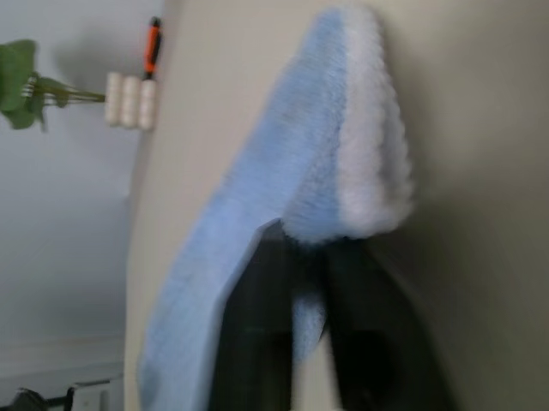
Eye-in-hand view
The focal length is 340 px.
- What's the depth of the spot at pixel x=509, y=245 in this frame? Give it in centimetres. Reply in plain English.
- Relative to the camera, the spot at pixel x=509, y=245 sits at a depth of 6.8cm.
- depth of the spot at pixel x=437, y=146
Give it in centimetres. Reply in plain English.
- From where the picture was taken, the spot at pixel x=437, y=146 is about 7.7cm away.
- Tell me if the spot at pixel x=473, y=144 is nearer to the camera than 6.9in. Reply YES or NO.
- YES
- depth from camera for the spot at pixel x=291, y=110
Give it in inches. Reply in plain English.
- Measured from the camera, the spot at pixel x=291, y=110 is 5.0in away.
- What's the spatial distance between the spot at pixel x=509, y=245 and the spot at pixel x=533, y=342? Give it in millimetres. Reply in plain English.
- distance from the spot at pixel x=509, y=245 to the spot at pixel x=533, y=342 is roughly 18mm
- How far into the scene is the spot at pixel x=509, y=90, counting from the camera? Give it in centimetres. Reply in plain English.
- Relative to the camera, the spot at pixel x=509, y=90 sits at a depth of 6.9cm.
